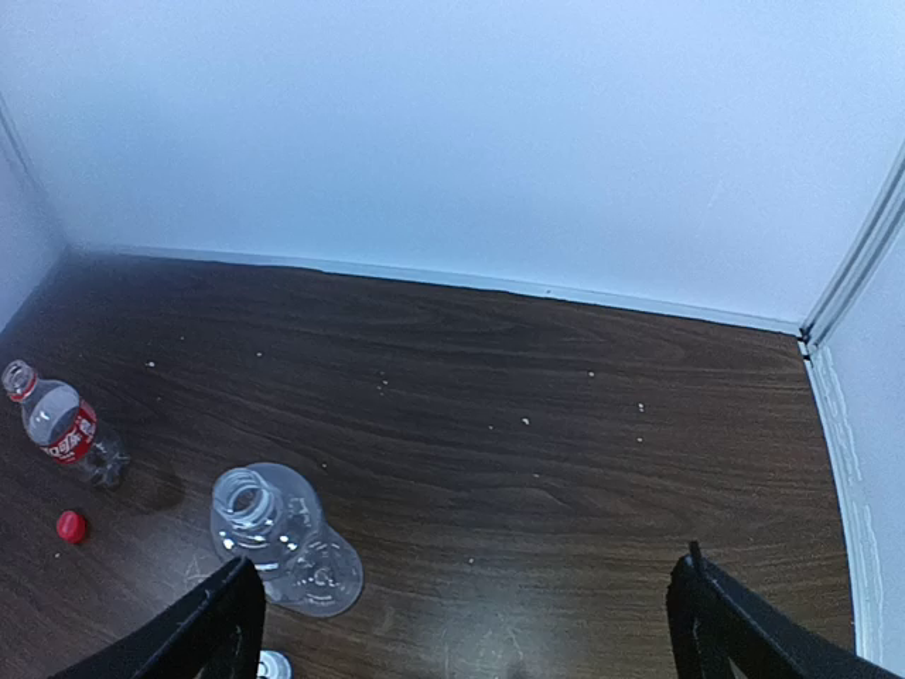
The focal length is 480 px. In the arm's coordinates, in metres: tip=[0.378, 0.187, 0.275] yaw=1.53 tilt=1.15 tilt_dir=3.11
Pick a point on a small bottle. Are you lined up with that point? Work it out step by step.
Small bottle: at (61, 423)
Spot straight below the gripper: (473, 664)
Error right in the image: about -0.331 m
Error up in the image: about 0.125 m
Image right, in the arm's axes = (cos(yaw), sin(yaw)) = (cos(1.53), sin(1.53)) = (0.041, 0.999)
Image up, in the arm's axes = (-sin(yaw), cos(yaw)) = (-0.999, 0.041)
Move = error right * image right + error up * image up = -0.331 * (0.041, 0.999) + 0.125 * (-0.999, 0.041) = (-0.138, -0.326) m
Target = tip + move = (0.378, 0.187) + (-0.138, -0.326) = (0.240, -0.139) m
Distance to move = sqrt((-0.138)^2 + (-0.326)^2) = 0.354 m
Lined up (within 0.02 m)? 0.354 >= 0.02, so no
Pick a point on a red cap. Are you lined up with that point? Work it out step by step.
Red cap: at (71, 524)
Spot straight below the gripper: (473, 664)
Error right in the image: about -0.373 m
Error up in the image: about 0.067 m
Image right, in the arm's axes = (cos(yaw), sin(yaw)) = (cos(1.53), sin(1.53)) = (0.041, 0.999)
Image up, in the arm's axes = (-sin(yaw), cos(yaw)) = (-0.999, 0.041)
Move = error right * image right + error up * image up = -0.373 * (0.041, 0.999) + 0.067 * (-0.999, 0.041) = (-0.082, -0.370) m
Target = tip + move = (0.378, 0.187) + (-0.082, -0.370) = (0.296, -0.183) m
Distance to move = sqrt((-0.082)^2 + (-0.370)^2) = 0.379 m
Lined up (within 0.02 m)? 0.379 >= 0.02, so no
